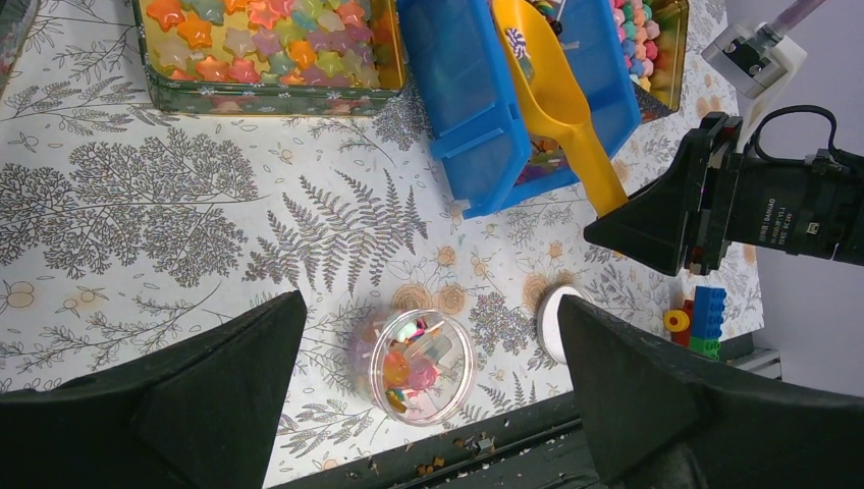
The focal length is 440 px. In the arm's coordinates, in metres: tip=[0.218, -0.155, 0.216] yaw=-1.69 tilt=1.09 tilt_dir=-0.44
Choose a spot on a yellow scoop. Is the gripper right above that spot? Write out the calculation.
Yellow scoop: at (553, 104)
Going straight down, the gripper lands at: (285, 303)
Error right in the image ≈ 0.179 m
Error up in the image ≈ 0.159 m
Image right, in the arm's axes = (cos(yaw), sin(yaw)) = (cos(-1.69), sin(-1.69)) = (-0.119, -0.993)
Image up, in the arm's axes = (-sin(yaw), cos(yaw)) = (0.993, -0.119)
Move = error right × image right + error up × image up = 0.179 × (-0.119, -0.993) + 0.159 × (0.993, -0.119) = (0.137, -0.197) m
Goal = tip + move = (0.218, -0.155) + (0.137, -0.197) = (0.355, -0.352) m
Distance to move = √(0.137² + (-0.197)²) = 0.240 m
Lined up (within 0.02 m)? 0.240 ≥ 0.02, so no
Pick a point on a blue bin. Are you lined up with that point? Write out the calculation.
Blue bin: at (481, 145)
Going straight down, the gripper lands at: (285, 303)
Error right in the image ≈ 0.125 m
Error up in the image ≈ 0.123 m
Image right, in the arm's axes = (cos(yaw), sin(yaw)) = (cos(-1.69), sin(-1.69)) = (-0.119, -0.993)
Image up, in the arm's axes = (-sin(yaw), cos(yaw)) = (0.993, -0.119)
Move = error right × image right + error up × image up = 0.125 × (-0.119, -0.993) + 0.123 × (0.993, -0.119) = (0.107, -0.139) m
Goal = tip + move = (0.218, -0.155) + (0.107, -0.139) = (0.325, -0.294) m
Distance to move = √(0.107² + (-0.139)²) = 0.175 m
Lined up (within 0.02 m)? 0.175 ≥ 0.02, so no
